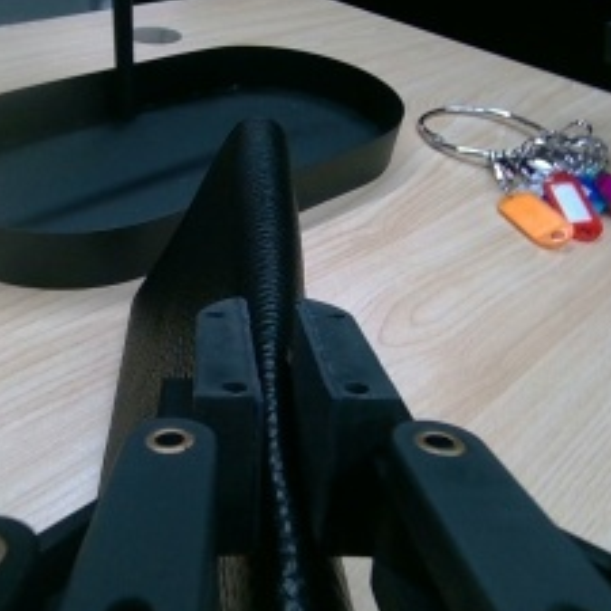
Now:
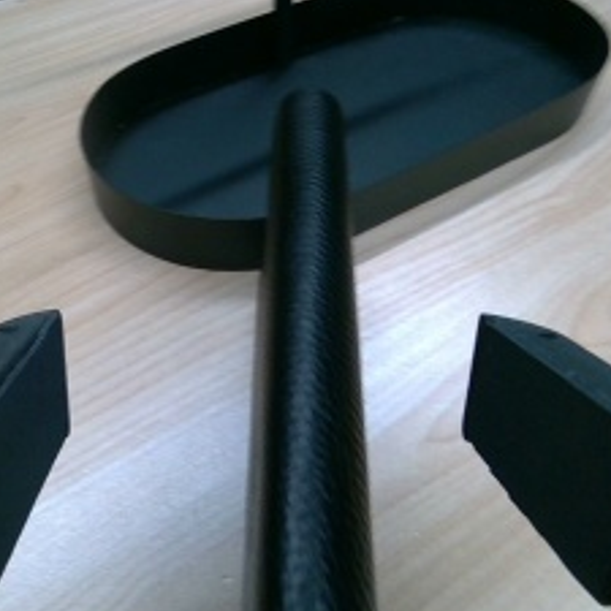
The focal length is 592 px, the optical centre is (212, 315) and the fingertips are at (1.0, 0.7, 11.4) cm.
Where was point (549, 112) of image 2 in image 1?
[356, 156]
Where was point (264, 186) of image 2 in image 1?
[105, 213]
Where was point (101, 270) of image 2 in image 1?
out of view
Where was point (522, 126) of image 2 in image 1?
[336, 165]
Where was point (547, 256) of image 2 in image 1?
[359, 274]
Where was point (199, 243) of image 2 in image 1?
[33, 261]
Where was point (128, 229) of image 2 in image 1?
out of view
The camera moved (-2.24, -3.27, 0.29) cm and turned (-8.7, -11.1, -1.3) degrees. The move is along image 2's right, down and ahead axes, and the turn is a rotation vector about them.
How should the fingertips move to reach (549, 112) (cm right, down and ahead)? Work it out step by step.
In image 1: (356, 156)
Lens distortion: small
With the camera's turn undone = (356, 156) rotated by (8.7, 11.1, 1.3) degrees = (503, 44)
Disparity in y = 44 - 112 = -68 px
Pixels from centre = 44 - 315 = -271 px
Depth = (focal length * move down - pixels from centre * move ahead) / disparity = (592 * (-3.27) - (-271) * 0.29) / (-68) = (-1935.84 - (-78.59)) / (-68) = -1857.25 / (-68) = 27.3 cm
Right of the camera ~ 15.7 cm
Down from the camera ~ -9.5 cm
Offset = (right, down, depth) - fingertips = (15.7, -9.5, 27.3) - (1.0, 0.7, 11.4) = (14.7, -10.2, 15.9) cm
Between the fingers? no
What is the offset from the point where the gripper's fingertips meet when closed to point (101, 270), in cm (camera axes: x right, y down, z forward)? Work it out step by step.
In image 1: out of view, so can't triangulate
Depth by eye ~ 26.6 cm
Right of the camera = (x - centre x) * depth / focal length = (101 - 212) * 26.6 / 592 = -5.0 cm
Down from the camera = (y - centre y) * depth / focal length = (270 - 315) * 26.6 / 592 = -2.0 cm
Offset = (right, down, depth) - fingertips = (-5.0, -2.0, 26.6) - (1.0, 0.7, 11.4) = (-6.0, -2.7, 15.2) cm
Between the fingers? no
